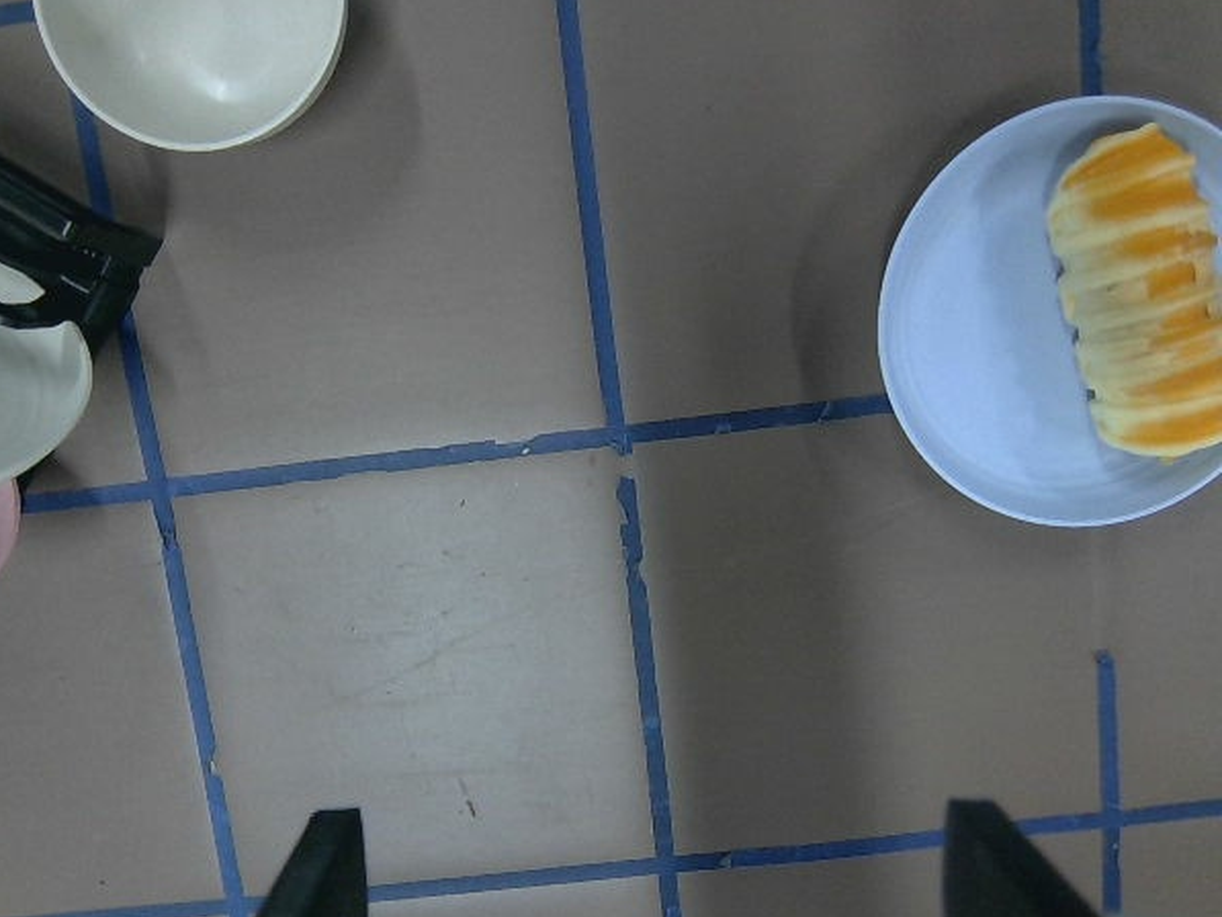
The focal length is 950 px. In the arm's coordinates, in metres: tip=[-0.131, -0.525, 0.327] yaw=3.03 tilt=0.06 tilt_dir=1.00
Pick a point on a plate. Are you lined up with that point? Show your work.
Plate: pixel (973, 334)
Going straight down, the gripper lands at: (613, 497)
Gap right in the picture ≈ 0.179 m
Gap up in the picture ≈ 0.082 m
Picture right, in the arm's axes = (cos(yaw), sin(yaw)) = (cos(3.03), sin(3.03)) = (-0.994, 0.111)
Picture up, in the arm's axes = (-sin(yaw), cos(yaw)) = (-0.111, -0.994)
Move = gap right * picture right + gap up * picture up = 0.179 * (-0.994, 0.111) + 0.082 * (-0.111, -0.994) = (-0.187, -0.062) m
Target = tip + move = (-0.131, -0.525) + (-0.187, -0.062) = (-0.318, -0.587) m
Length of the move = sqrt((-0.187)^2 + (-0.062)^2) = 0.197 m
Lined up (within 0.02 m)? 0.197 >= 0.02, so no
